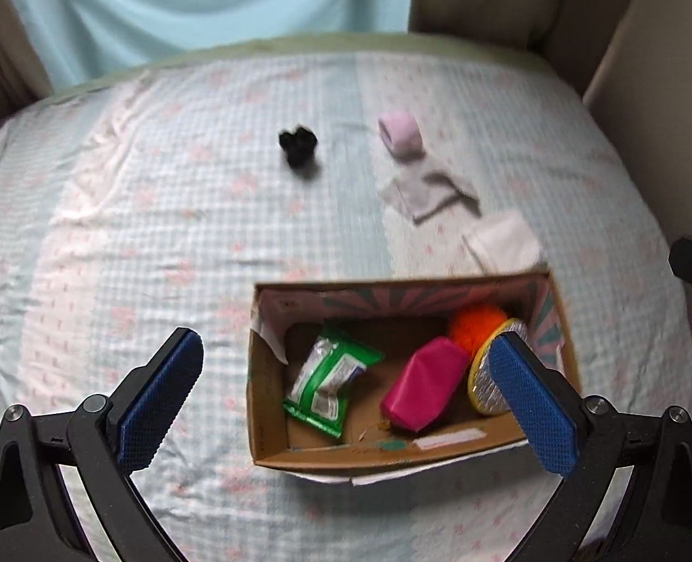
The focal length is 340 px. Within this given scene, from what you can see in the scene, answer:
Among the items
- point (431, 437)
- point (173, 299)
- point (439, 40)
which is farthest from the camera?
point (439, 40)

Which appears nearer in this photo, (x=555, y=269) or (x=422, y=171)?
(x=555, y=269)

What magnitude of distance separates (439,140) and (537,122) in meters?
0.237

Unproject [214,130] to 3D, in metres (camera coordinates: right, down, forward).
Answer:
(-0.231, -0.257, 0.521)

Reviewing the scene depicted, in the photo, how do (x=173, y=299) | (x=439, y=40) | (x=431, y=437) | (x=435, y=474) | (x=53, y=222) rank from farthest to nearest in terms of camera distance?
(x=439, y=40), (x=53, y=222), (x=173, y=299), (x=435, y=474), (x=431, y=437)

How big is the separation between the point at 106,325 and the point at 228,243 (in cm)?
22.1

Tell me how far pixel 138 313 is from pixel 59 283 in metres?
0.184

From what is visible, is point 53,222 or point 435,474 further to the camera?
point 53,222

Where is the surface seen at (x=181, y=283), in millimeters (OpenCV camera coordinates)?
(-221, 8, 422)

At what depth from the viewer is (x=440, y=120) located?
0.534 meters

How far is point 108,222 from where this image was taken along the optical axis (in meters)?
0.453

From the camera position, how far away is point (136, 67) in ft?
2.011

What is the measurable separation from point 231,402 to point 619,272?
0.597m

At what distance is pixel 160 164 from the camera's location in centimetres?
49.4

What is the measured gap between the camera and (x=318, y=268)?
17.19 inches

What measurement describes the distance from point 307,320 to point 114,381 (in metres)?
0.282

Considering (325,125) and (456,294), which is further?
(325,125)

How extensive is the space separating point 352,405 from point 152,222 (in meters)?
0.384

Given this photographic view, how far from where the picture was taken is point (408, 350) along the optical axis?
0.395 meters

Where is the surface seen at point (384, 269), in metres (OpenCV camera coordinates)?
(0.049, -0.014, 0.438)

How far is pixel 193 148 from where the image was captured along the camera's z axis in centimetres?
50.6

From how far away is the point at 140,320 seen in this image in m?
0.401

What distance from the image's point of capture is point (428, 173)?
478 mm
